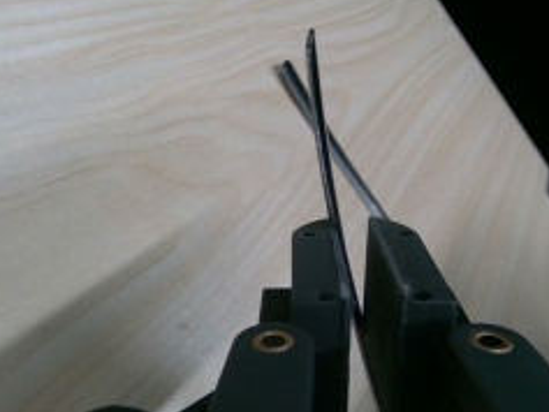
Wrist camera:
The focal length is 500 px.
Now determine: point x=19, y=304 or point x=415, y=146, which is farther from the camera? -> point x=415, y=146
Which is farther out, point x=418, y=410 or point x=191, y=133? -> point x=191, y=133
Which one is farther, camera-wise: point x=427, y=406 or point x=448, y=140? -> point x=448, y=140
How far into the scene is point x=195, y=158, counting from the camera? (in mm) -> 156mm
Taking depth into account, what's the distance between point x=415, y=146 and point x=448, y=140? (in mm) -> 41mm
